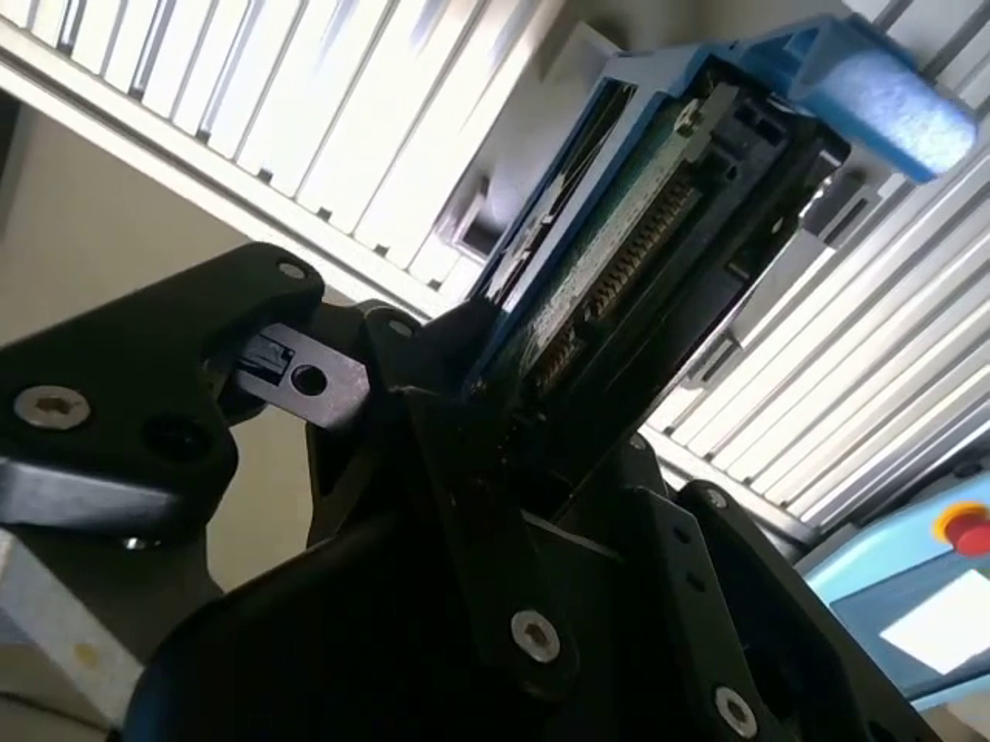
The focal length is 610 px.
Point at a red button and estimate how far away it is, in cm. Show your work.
Location: (967, 532)
Edge pixels: (967, 513), (967, 555)
Span in the image = 555 - 513 = 42 px
Real span ~ 2.8 cm
Depth = focal length * real span / span in the image = 610 * 2.8 / 42 = 40.7 cm
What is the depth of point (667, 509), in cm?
9.6
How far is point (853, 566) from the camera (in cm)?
44.7
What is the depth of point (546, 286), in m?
0.120
